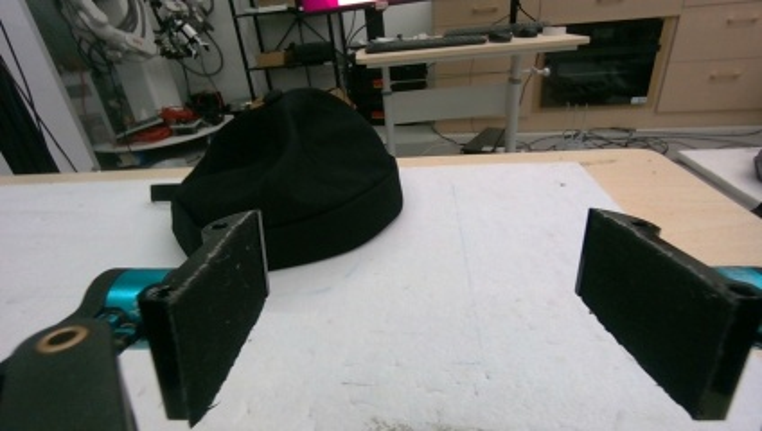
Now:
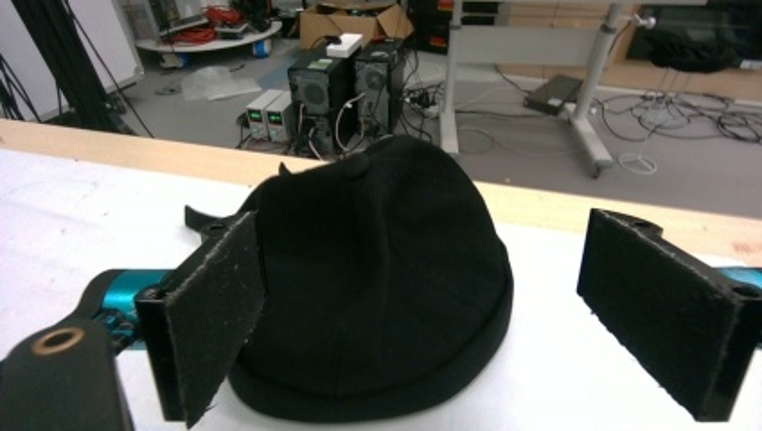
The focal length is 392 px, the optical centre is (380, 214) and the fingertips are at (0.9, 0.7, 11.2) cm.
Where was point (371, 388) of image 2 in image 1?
[292, 217]
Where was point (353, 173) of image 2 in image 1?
[271, 98]
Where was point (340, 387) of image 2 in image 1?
[269, 219]
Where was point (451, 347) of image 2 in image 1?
[349, 195]
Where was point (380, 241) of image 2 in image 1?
[290, 129]
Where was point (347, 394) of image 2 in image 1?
[275, 223]
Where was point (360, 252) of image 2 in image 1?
[278, 144]
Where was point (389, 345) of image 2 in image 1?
[302, 190]
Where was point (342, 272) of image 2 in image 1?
[267, 161]
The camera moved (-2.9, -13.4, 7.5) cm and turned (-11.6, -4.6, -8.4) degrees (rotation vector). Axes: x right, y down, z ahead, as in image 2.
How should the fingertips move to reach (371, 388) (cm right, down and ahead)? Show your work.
Same point in image 1: (292, 217)
Lens distortion: small
Corrected for the turn = (292, 217) rotated by (11.6, 4.6, 8.4) degrees = (329, 127)
Shift in y = 127 − 388 = -261 px
Pixels from centre = 127 − 214 = -87 px
Depth = (focal length × move down − pixels from centre × move ahead) ÷ shift = (392 × (-13.4) − (-87) × 7.5) ÷ (-261) = (-5252.8 − (-652.5)) ÷ (-261) = -4600.3 ÷ (-261) = 17.6 cm
Right of the camera = (x − centre x) × depth ÷ focal length = (371 − 380) × 17.6 ÷ 392 = -0.4 cm
Down from the camera = (y − centre y) × depth ÷ focal length = (388 − 214) × 17.6 ÷ 392 = 7.8 cm
From the fingertips = (right, down, depth) − fingertips = (-0.4, 7.8, 17.6) − (0.9, 0.7, 11.2) = (-1.3, 7.1, 6.4) cm
Would closing now pinch that exact spot? no
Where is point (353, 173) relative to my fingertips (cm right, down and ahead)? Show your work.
Same point in image 1: (271, 98)
Lens distortion: small
Corrected for the turn = (271, 98) rotated by (11.6, 4.6, 8.4) degrees = (321, -6)
Shift in y = -6 − 173 = -179 px
Pixels from centre = -6 − 214 = -220 px
Depth = (focal length × move down − pixels from centre × move ahead) ÷ shift = (392 × (-13.4) − (-220) × 7.5) ÷ (-179) = (-5252.8 − (-1650)) ÷ (-179) = -3602.8 ÷ (-179) = 20.1 cm
Right of the camera = (x − centre x) × depth ÷ focal length = (353 − 380) × 20.1 ÷ 392 = -1.4 cm
Down from the camera = (y − centre y) × depth ÷ focal length = (173 − 214) × 20.1 ÷ 392 = -2.1 cm
From the fingertips = (right, down, depth) − fingertips = (-1.4, -2.1, 20.1) − (0.9, 0.7, 11.2) = (-2.3, -2.8, 8.9) cm
Would closing now pinch that exact spot? no
